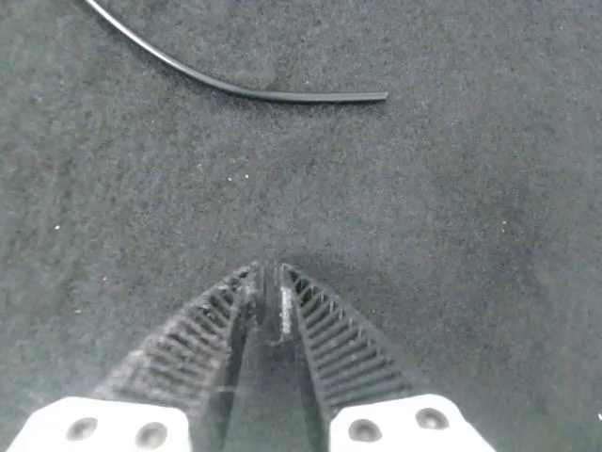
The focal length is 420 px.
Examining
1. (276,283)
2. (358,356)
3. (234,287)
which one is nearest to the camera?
(358,356)

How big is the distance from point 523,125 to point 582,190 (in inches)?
1.39

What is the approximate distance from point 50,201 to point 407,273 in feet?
0.39

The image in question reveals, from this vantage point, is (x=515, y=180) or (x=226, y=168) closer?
(x=226, y=168)

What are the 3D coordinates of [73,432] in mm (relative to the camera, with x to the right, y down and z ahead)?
(-40, 35, 72)

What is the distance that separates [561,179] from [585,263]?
34 mm

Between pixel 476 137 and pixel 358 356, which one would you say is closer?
pixel 358 356

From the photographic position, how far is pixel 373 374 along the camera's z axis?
8.9cm

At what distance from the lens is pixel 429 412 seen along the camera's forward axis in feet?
0.26

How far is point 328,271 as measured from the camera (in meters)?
0.14

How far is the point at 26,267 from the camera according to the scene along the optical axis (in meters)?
0.13

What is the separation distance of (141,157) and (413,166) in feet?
0.30

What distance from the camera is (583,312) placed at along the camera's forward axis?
164 mm

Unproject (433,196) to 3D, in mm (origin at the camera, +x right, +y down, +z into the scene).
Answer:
(45, -11, 155)

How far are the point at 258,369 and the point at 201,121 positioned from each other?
3.23 inches

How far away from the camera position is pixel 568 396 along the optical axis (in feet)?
0.52

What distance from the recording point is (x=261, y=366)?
0.13 metres

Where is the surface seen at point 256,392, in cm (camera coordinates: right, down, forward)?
(-1.7, 5.2, 13.4)

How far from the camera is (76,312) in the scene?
0.13 meters

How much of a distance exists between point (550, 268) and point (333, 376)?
114 mm

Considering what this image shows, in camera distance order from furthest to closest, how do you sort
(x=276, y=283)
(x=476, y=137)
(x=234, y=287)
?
(x=476, y=137) → (x=276, y=283) → (x=234, y=287)

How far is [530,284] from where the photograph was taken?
160 millimetres
